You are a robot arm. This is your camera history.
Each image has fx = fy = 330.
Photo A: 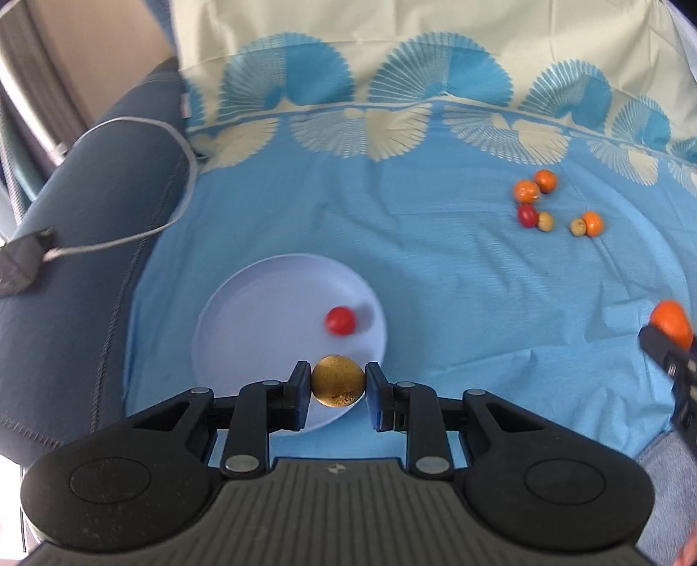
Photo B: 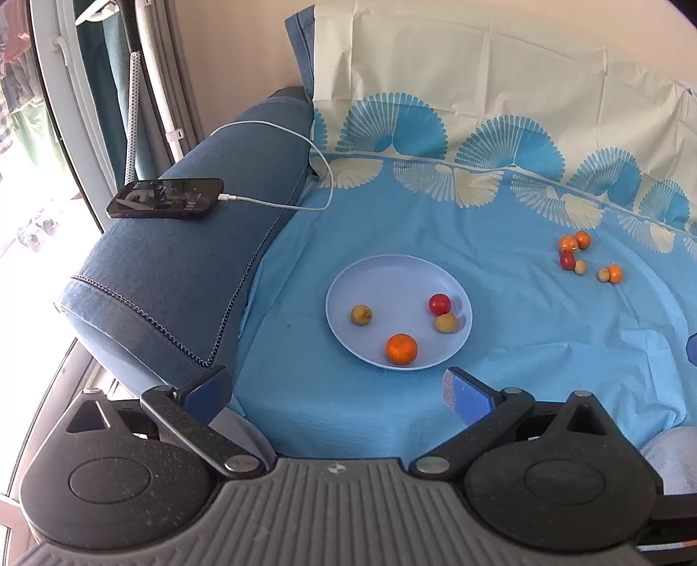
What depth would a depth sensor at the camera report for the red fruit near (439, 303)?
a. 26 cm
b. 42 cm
b
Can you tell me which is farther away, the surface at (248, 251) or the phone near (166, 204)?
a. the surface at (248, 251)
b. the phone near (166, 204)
a
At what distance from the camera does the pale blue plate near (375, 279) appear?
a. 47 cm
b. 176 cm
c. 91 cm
a
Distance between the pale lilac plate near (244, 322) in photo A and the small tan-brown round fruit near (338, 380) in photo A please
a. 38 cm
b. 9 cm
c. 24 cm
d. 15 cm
c
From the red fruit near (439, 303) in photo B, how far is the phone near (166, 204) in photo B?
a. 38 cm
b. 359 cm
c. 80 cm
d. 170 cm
a
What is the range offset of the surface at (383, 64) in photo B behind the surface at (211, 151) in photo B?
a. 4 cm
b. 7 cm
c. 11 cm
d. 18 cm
c
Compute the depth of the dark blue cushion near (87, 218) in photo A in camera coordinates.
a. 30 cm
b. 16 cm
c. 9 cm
a
